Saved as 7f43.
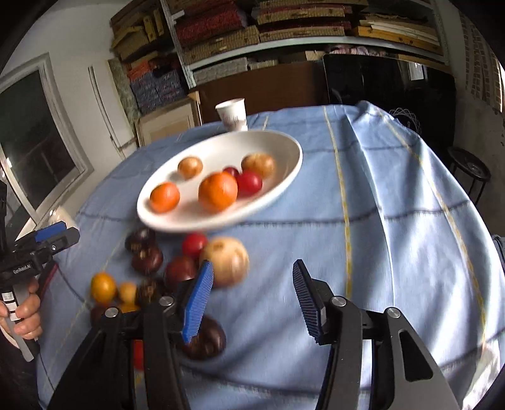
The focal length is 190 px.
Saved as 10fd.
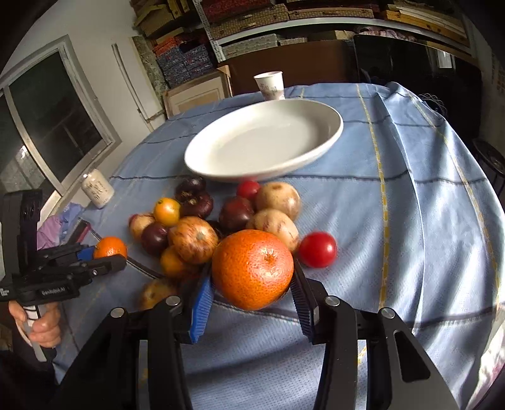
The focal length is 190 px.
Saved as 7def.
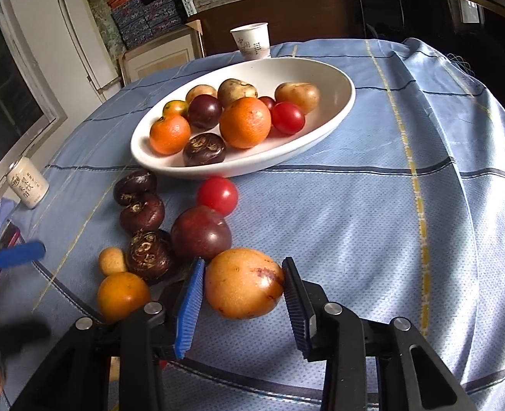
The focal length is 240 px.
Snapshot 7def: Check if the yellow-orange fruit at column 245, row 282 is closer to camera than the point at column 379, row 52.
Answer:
yes
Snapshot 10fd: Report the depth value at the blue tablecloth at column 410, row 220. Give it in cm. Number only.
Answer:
13.6
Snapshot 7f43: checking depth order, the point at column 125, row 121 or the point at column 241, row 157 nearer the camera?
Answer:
point at column 241, row 157
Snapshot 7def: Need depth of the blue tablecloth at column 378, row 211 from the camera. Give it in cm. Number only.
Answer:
15.0
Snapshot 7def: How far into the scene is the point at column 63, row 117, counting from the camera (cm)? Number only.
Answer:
102.5
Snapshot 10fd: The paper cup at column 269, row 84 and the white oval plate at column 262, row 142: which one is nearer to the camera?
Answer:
white oval plate
